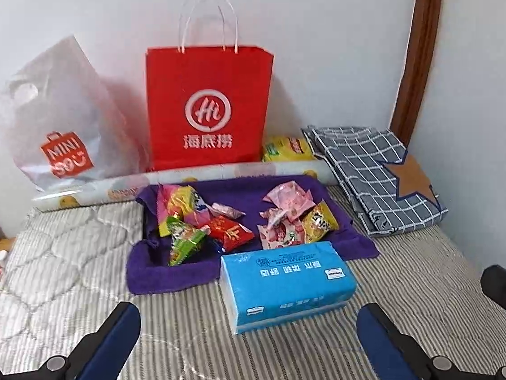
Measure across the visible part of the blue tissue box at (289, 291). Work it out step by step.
True size ≈ 9.1 cm
Edge pixels: (280, 248), (296, 319)
Size in pixels = sqrt((296 - 280)^2 + (319 - 248)^2) = 73 px
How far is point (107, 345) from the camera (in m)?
0.079
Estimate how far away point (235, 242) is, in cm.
39.0
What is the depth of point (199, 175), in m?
0.506
